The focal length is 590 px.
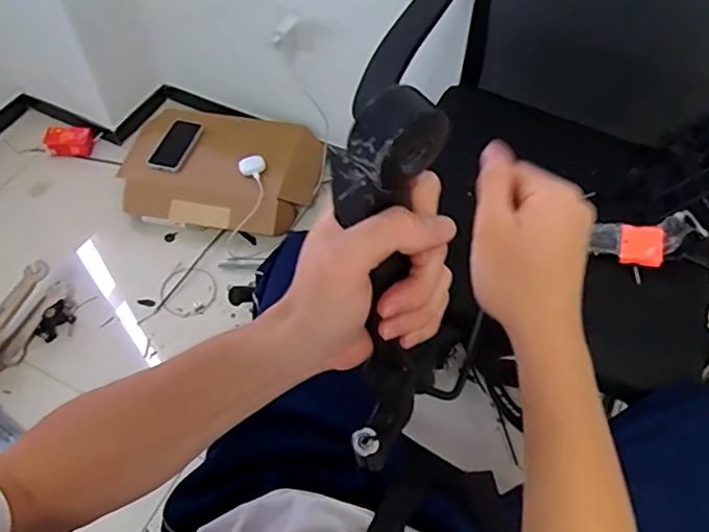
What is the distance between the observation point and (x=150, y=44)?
4.683 ft

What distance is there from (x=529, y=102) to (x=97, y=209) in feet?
3.303

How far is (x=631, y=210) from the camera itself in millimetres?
871

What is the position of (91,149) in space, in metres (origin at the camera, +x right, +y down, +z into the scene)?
(-0.657, -0.290, 1.469)

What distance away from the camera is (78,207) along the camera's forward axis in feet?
4.635

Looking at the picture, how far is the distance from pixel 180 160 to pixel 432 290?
3.804 ft

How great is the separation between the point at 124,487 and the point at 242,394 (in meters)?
0.108

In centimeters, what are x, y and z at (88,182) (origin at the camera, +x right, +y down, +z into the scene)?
(-64.6, -20.3, 142.8)

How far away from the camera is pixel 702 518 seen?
0.527 meters

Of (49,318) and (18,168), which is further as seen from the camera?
(18,168)

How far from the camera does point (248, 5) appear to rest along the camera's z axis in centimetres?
131.2

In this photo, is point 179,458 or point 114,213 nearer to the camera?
point 179,458

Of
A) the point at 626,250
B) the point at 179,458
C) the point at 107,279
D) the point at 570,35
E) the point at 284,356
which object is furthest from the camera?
the point at 107,279

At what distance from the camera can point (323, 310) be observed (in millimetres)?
279

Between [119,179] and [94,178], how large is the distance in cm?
10.2

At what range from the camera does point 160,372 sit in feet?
1.138

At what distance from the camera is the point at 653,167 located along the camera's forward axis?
0.873 meters

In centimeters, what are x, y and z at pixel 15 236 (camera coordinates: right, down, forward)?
(-80.3, -7.0, 139.4)

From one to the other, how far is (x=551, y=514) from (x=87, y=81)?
157.4 centimetres

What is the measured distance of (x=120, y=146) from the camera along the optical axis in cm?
147.3

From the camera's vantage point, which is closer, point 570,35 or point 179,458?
point 179,458

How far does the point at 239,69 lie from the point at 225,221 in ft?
1.619

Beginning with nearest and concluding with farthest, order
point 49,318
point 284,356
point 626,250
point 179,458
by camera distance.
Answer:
point 284,356 < point 179,458 < point 626,250 < point 49,318
